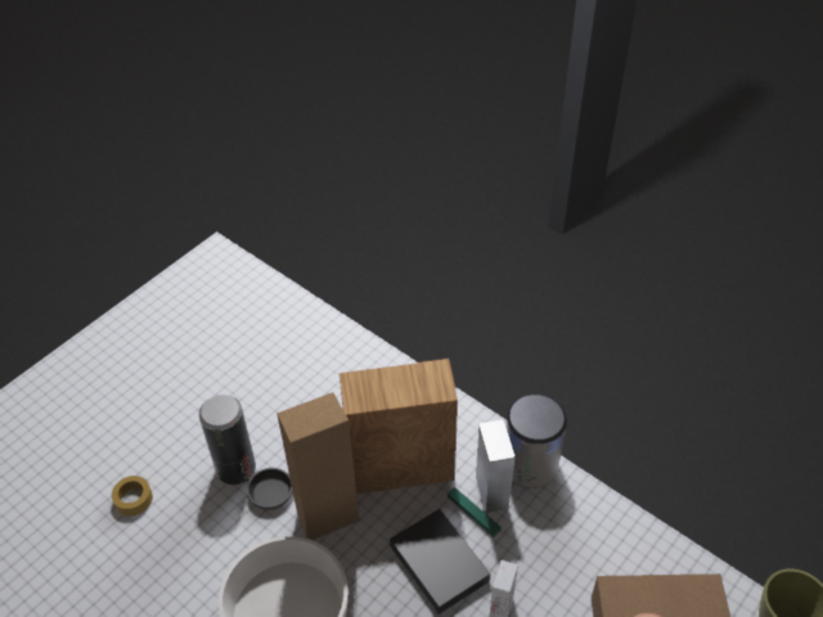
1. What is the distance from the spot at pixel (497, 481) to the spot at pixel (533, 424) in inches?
3
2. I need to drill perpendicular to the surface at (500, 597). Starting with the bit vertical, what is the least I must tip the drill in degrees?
89
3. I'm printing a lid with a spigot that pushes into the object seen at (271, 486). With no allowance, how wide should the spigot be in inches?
2
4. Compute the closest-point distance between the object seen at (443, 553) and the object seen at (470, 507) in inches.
1
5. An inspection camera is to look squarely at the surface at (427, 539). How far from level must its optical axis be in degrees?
90
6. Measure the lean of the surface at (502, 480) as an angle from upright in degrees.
0
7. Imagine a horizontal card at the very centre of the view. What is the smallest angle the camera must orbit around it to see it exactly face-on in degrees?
41
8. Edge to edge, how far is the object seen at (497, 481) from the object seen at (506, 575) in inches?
4
